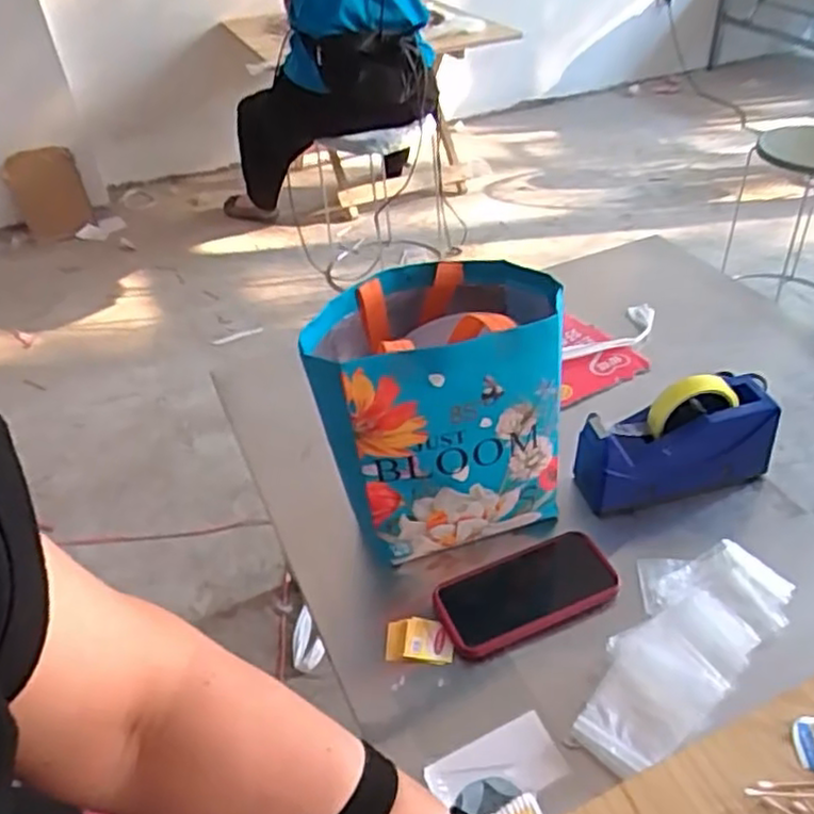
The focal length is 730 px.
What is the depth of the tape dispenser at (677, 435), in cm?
78.0
